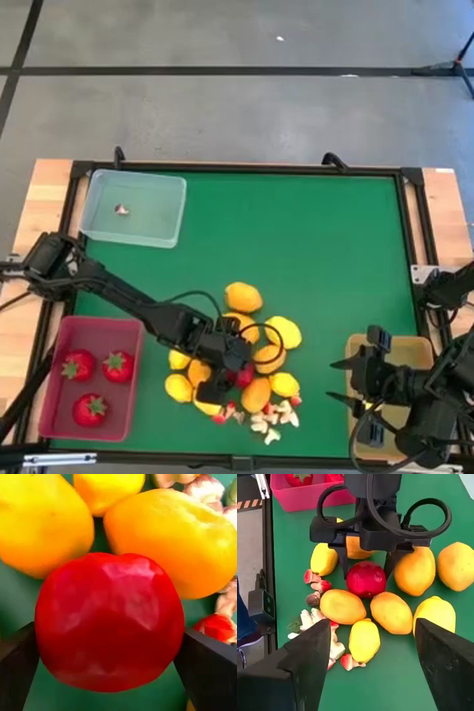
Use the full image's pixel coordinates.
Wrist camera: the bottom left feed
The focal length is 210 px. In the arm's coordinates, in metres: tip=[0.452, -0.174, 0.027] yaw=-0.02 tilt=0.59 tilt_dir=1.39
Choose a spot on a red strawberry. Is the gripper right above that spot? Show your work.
Red strawberry: pixel (109, 622)
Where the gripper would land: (107, 631)
Gap right in the picture ≈ -0.006 m
Gap up in the picture ≈ 0.001 m
Picture right, in the arm's axes = (cos(yaw), sin(yaw)) = (cos(-0.02), sin(-0.02)) = (1.000, -0.020)
Picture up, in the arm's axes = (-sin(yaw), cos(yaw)) = (0.020, 1.000)
Move = gap right × picture right + gap up × picture up = -0.006 × (1.000, -0.020) + 0.001 × (0.020, 1.000) = (-0.006, 0.001) m
New position = tip + move = (0.452, -0.174) + (-0.006, 0.001) = (0.446, -0.173) m
Distance to move = √((-0.006)² + 0.001²) = 0.006 m
Lined up (within 0.02 m)? 0.006 < 0.02, so yes
